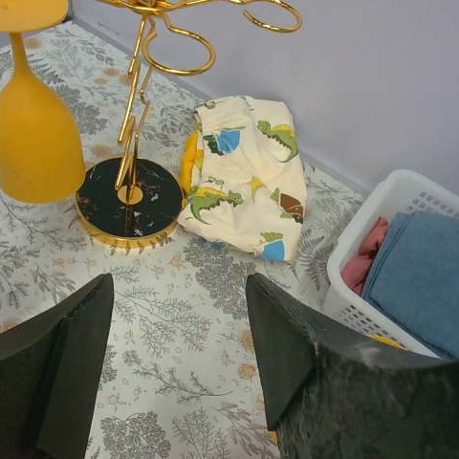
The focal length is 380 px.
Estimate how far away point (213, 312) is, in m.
0.472
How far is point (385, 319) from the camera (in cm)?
38.4
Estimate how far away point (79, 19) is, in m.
0.827
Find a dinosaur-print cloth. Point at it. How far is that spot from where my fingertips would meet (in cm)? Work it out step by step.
Where the fingertips would meet: pixel (180, 280), depth ≈ 14.9 cm
Dinosaur-print cloth: pixel (246, 176), depth ≈ 55.5 cm
Ahead = object depth − fingertip depth = 55.5 − 14.9 = 40.6 cm
Right of the fingertips ≈ 9.5 cm
Down from the fingertips ≈ -10.4 cm
Total distance = √(ahead² + right² + down²) = √(40.6² + 9.5² + (-10.4)²) = 43.0 cm
